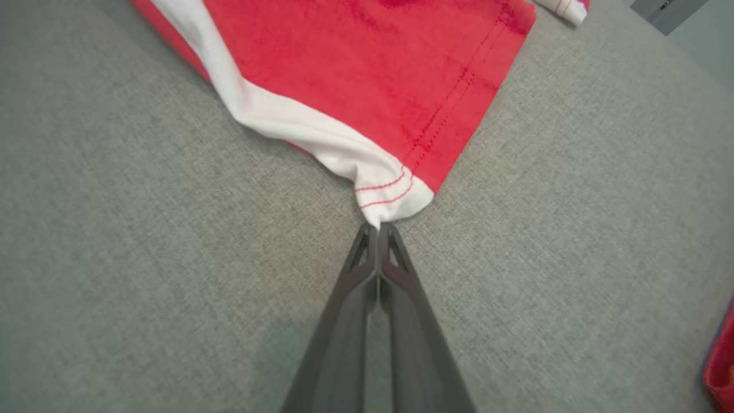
Operator: Which lies at the greater depth: the spot at (365, 43) or the spot at (325, 261)?
Options: the spot at (325, 261) | the spot at (365, 43)
Robot: the spot at (365, 43)
Operator: How much distance separates the camera from the spot at (150, 219)?
Options: 0.101 m | 0.064 m
Robot: 0.101 m
Operator: What's the depth to the spot at (621, 297)?
Options: 0.217 m | 0.105 m | 0.448 m | 0.928 m
Robot: 0.105 m
Operator: Let me check the distance from the spot at (325, 261) to the spot at (365, 43).
Options: 0.097 m | 0.210 m | 0.455 m
Robot: 0.097 m
Operator: How far is the spot at (472, 194) to the spot at (621, 297)?
Options: 0.010 m | 0.019 m | 0.036 m | 0.069 m
Robot: 0.069 m
Operator: i need the depth for the spot at (50, 275)
Options: 0.095 m | 0.057 m
Robot: 0.095 m
Operator: Is it more than 0.08 m from the camera to the spot at (472, 194)?
Options: Yes | No
Robot: Yes
Operator: Depth estimate for the spot at (138, 302), please.
Options: 0.033 m | 0.093 m | 0.020 m | 0.056 m
Robot: 0.093 m
